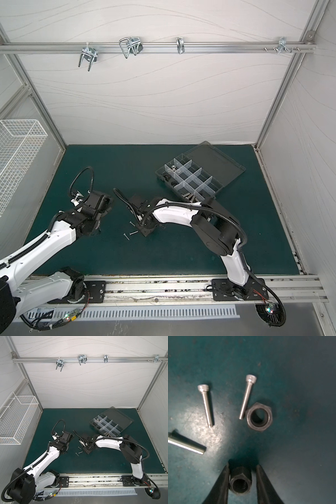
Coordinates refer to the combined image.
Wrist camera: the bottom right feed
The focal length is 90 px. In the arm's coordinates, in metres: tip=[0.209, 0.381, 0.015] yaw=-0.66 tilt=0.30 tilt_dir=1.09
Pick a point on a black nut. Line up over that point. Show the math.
Black nut: at (240, 481)
Spot straight below the gripper: (240, 471)
Offset right in the image ≈ 0.000 m
Offset up in the image ≈ -0.009 m
Image right, in the arm's axes = (cos(yaw), sin(yaw)) = (cos(-0.66), sin(-0.66)) = (0.790, -0.613)
Image up, in the arm's axes = (-sin(yaw), cos(yaw)) = (0.613, 0.790)
Move = offset right * image right + offset up * image up = 0.000 * (0.790, -0.613) + (-0.009) * (0.613, 0.790) = (-0.006, -0.007) m
Target = tip + move = (0.209, 0.381) + (-0.006, -0.007) = (0.203, 0.374) m
Distance to move = sqrt((-0.006)^2 + (-0.007)^2) = 0.009 m
Lined up before the move (within 0.02 m)? 0.009 < 0.02, so yes
